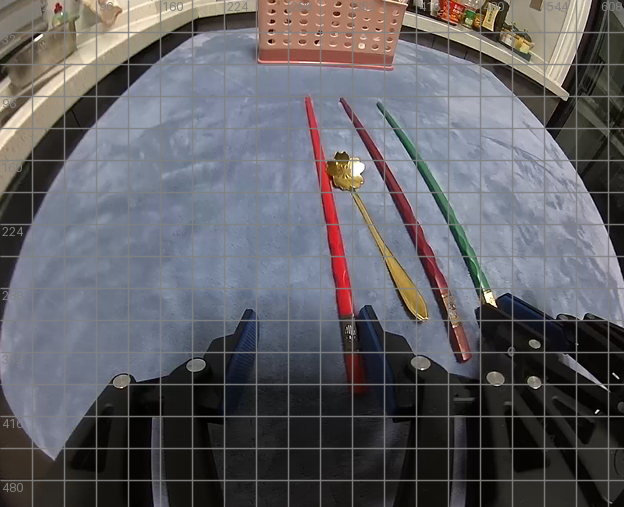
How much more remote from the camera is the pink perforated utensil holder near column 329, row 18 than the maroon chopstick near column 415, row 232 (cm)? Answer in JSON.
{"result_cm": 6.5}

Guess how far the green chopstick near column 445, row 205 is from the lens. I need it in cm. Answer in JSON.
{"result_cm": 16.9}

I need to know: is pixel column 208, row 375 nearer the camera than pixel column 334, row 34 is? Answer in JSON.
{"result": true}

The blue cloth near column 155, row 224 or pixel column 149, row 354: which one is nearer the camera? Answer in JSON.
{"result": "pixel column 149, row 354"}

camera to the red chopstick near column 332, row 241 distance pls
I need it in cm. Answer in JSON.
{"result_cm": 15.0}

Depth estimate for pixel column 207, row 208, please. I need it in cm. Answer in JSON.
{"result_cm": 15.7}

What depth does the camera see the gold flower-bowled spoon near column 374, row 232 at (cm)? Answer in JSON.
{"result_cm": 15.6}

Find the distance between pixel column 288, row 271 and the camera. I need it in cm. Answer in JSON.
{"result_cm": 14.1}

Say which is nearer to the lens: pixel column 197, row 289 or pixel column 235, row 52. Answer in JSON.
{"result": "pixel column 197, row 289"}

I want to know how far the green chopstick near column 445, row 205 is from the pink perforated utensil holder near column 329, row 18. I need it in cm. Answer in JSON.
{"result_cm": 25.9}

